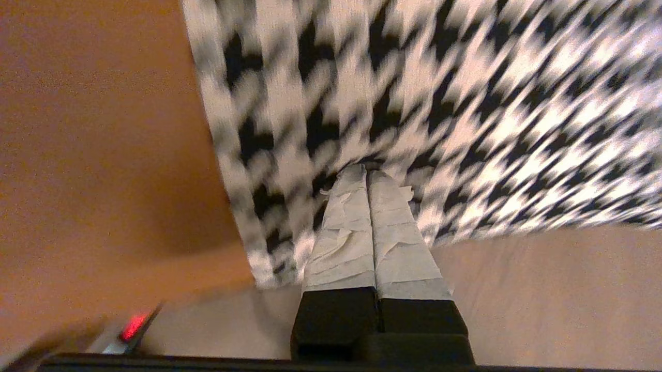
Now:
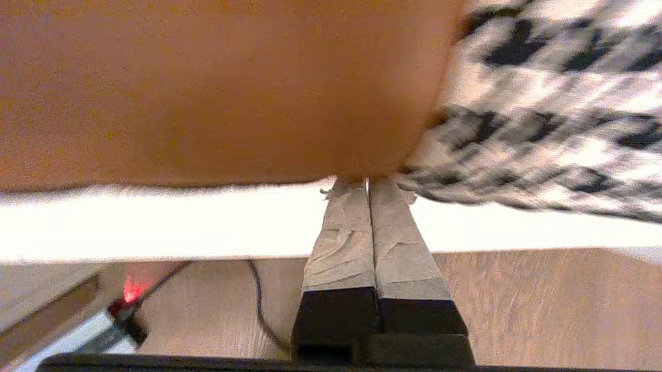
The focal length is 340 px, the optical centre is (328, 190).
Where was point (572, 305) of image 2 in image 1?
[557, 244]
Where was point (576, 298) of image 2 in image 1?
[559, 237]
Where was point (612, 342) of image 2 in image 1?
[601, 270]
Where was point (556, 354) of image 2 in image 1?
[552, 294]
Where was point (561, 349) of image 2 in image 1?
[556, 287]
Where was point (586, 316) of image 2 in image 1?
[572, 251]
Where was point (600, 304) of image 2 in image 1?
[582, 237]
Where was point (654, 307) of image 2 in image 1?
[632, 228]
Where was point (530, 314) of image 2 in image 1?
[519, 261]
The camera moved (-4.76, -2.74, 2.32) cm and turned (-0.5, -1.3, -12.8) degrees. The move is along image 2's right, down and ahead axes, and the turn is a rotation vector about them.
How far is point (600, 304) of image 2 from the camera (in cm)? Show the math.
Same point in image 1: (582, 237)
Lens distortion: small
With the camera's turn undone = (582, 237) rotated by (0.5, 1.3, 12.8) degrees = (577, 292)
Disparity in x = 577 − 600 = -23 px
Pixels from centre = 577 − 328 = 249 px
Depth = (focal length × move right − pixels from centre × move ahead) / disparity = (340 × (-4.76) − 249 × 2.32) / (-23) = (-1618.4 − 577.68) / (-23) = -2196.08 / (-23) = 95.5 cm
